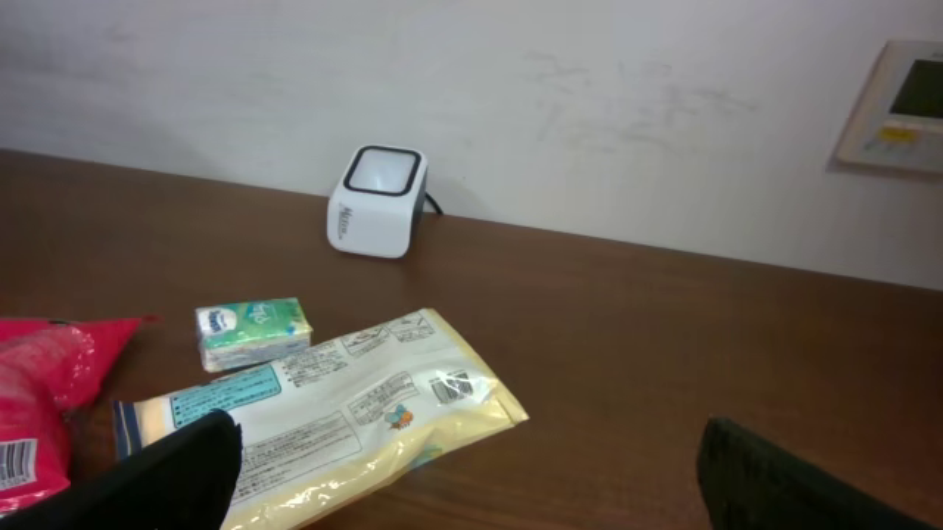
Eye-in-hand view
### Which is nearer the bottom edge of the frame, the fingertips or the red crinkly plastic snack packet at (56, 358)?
The fingertips are closer to the bottom edge than the red crinkly plastic snack packet at (56, 358).

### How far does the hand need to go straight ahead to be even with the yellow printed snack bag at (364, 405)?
6.1 inches or so.

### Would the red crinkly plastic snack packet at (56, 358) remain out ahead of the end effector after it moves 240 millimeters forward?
no

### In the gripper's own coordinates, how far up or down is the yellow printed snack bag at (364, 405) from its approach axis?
For the arm to point straight at the yellow printed snack bag at (364, 405), its up/down shift in gripper coordinates is 5.0 inches down.

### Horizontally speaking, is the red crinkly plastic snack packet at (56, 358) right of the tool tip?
no

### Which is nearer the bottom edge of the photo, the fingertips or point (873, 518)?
Point (873, 518) is nearer the bottom of the photo than the fingertips.

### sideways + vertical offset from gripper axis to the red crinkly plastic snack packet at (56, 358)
Move 9.4 inches to the left and 3.7 inches down.

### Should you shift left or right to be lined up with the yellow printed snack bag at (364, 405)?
My answer: left.

